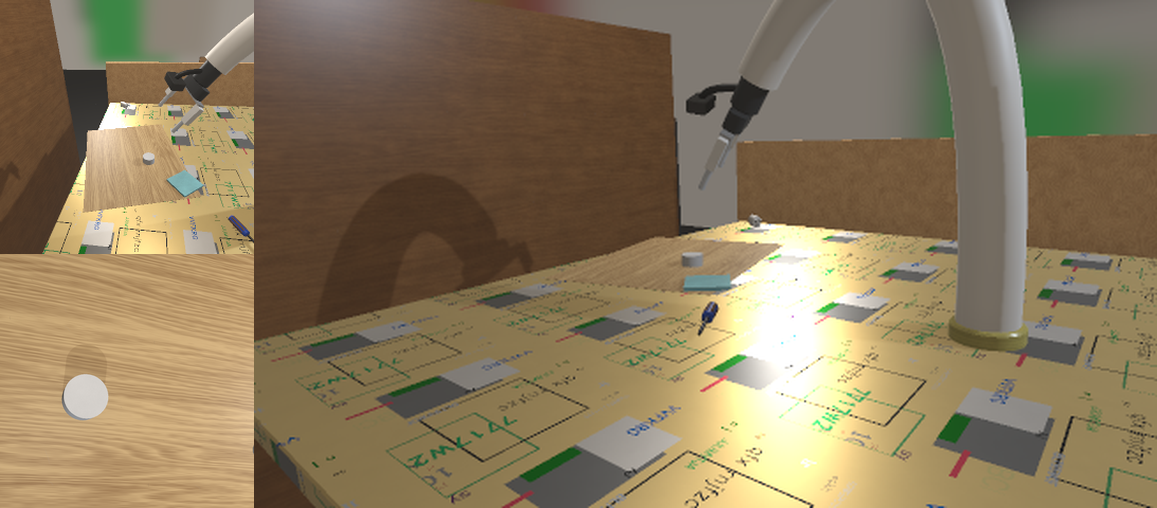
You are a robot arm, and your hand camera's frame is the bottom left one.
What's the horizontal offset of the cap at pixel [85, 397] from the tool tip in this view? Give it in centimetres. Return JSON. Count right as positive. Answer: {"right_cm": -3.5}
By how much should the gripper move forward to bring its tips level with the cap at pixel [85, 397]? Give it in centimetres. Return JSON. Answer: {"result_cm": 15.7}
